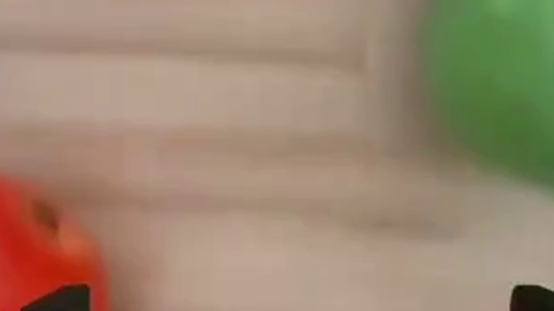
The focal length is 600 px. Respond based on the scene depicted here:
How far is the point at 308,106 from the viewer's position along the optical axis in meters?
0.199

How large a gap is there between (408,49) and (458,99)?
46 millimetres

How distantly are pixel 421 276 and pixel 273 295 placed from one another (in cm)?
5.0

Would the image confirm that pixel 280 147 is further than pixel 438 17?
Yes

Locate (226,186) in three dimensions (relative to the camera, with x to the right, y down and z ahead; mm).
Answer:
(-17, 10, 200)

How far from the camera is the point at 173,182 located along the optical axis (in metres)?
0.201

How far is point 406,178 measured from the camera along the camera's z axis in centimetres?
19.9

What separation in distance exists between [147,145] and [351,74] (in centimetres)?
7.1

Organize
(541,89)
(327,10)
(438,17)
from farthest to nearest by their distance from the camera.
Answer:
1. (327,10)
2. (438,17)
3. (541,89)

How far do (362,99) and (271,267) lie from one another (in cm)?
6.3

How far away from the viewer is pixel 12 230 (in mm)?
150

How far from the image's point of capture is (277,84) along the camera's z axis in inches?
7.85

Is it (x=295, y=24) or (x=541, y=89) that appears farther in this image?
(x=295, y=24)

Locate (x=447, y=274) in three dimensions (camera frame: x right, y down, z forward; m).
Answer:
(0.056, 0.040, 0.199)

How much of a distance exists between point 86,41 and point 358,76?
90 millimetres

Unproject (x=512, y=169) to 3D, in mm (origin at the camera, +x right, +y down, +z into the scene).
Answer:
(59, 4, 154)

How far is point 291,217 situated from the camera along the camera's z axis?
0.200m

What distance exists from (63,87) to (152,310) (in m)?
0.081

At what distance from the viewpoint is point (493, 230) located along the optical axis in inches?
7.83

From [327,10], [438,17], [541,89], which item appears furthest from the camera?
[327,10]

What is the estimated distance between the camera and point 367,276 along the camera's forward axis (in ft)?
0.656

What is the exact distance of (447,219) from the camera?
199mm

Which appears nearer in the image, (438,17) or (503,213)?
(438,17)
